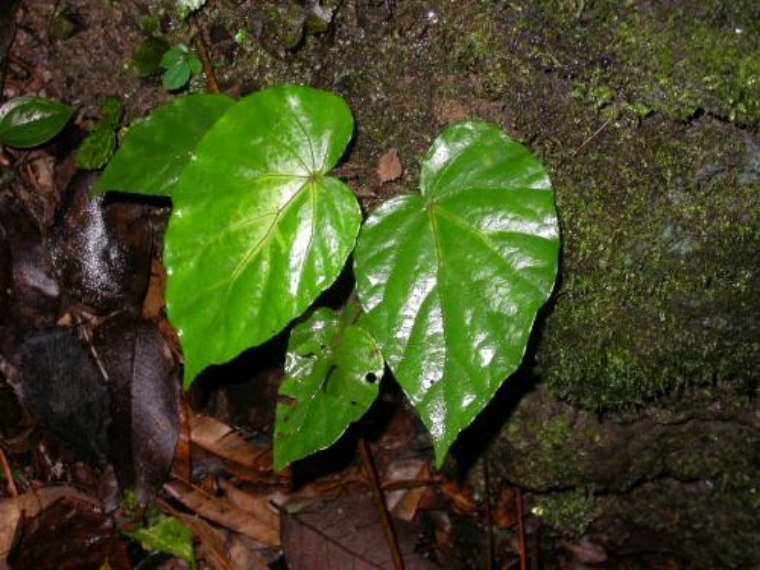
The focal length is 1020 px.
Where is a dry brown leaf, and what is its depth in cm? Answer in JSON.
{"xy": [224, 513], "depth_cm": 42.1}
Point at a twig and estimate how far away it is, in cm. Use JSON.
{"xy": [204, 55], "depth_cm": 35.8}
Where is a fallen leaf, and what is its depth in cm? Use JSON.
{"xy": [140, 402], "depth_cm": 39.7}
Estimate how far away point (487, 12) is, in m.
0.327
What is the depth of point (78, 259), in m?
0.386
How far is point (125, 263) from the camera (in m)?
0.387
